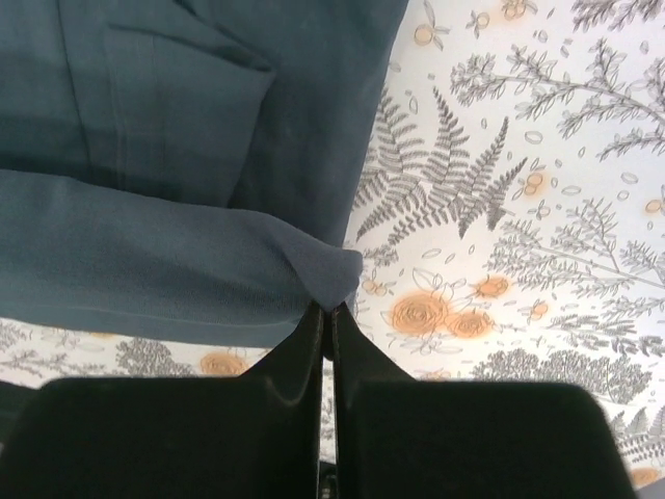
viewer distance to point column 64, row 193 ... 7.1 inches.
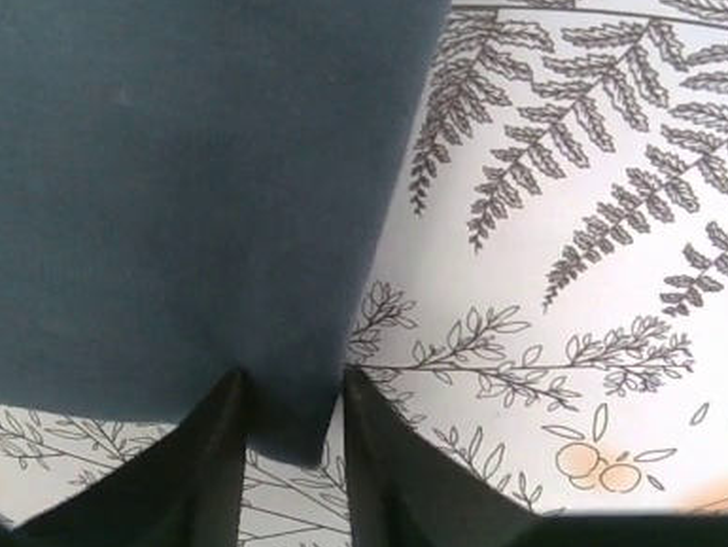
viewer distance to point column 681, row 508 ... 6.5 inches.
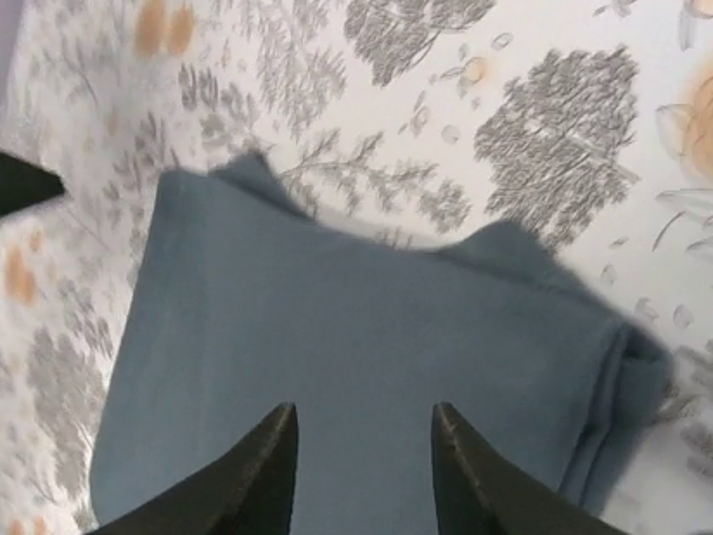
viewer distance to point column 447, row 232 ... 9.7 inches.
